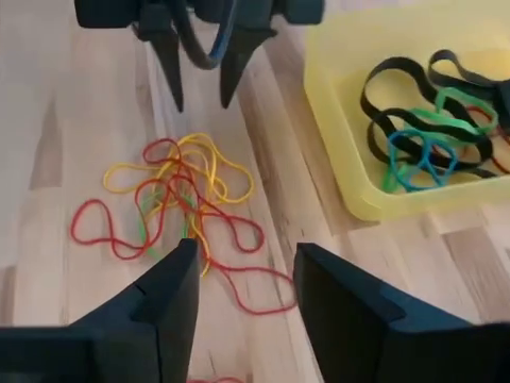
Determine whether the yellow bin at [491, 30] is within 0.8 m of the end-effector fingertips. Write 1 for yes and 0 for no.

1

